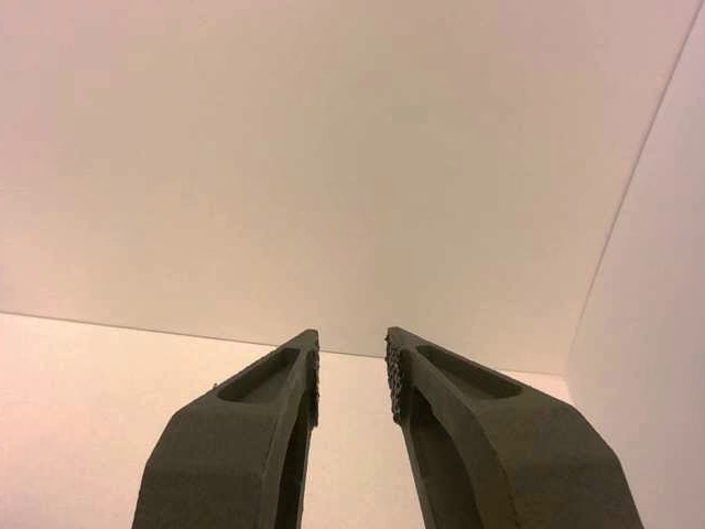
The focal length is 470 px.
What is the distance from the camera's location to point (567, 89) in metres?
0.511

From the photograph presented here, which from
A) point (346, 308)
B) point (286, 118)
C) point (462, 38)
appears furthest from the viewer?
point (346, 308)

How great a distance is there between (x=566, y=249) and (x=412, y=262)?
0.191 m

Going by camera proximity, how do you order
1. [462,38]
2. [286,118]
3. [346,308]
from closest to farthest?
[462,38], [286,118], [346,308]

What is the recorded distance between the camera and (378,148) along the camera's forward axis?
0.552 meters

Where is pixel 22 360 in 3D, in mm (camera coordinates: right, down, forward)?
(-481, 141, 655)

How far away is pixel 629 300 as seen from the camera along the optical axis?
557mm

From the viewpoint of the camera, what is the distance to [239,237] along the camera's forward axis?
2.061ft

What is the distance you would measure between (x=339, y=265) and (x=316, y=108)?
0.680 feet

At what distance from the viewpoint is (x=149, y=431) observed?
0.572 metres

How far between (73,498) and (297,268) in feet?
1.219

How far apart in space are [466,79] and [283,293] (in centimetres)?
36.4

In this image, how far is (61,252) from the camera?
26.42 inches

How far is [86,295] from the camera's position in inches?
27.86

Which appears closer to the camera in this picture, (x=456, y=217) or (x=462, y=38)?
(x=462, y=38)

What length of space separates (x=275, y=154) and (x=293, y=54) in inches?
4.58

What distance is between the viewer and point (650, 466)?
19.57 inches

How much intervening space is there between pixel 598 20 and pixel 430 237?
11.30 inches

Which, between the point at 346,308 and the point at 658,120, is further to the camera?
the point at 346,308

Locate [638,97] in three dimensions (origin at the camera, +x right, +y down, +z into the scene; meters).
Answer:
(0.304, -0.178, 0.511)

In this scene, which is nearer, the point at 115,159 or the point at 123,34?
the point at 123,34

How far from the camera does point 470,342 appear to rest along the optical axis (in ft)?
2.221

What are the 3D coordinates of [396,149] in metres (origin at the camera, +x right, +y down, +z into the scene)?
(0.050, -0.135, 0.551)
